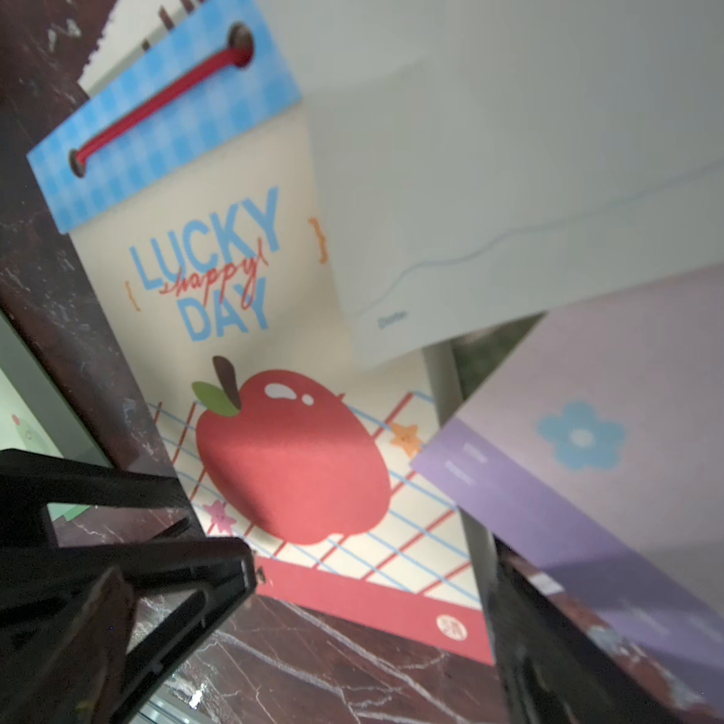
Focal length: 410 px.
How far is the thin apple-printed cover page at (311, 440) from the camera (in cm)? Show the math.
Actual size: about 12.6 cm
Edge pixels: (180, 169), (406, 636)
Size in pixels = sqrt((406 - 180)^2 + (636 - 169)^2) = 519 px
Distance = focal length * actual size / size in pixels = 410 * 12.6 / 519 = 10.0 cm
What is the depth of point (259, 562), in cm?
13.6
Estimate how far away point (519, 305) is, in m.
0.065
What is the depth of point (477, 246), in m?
0.066
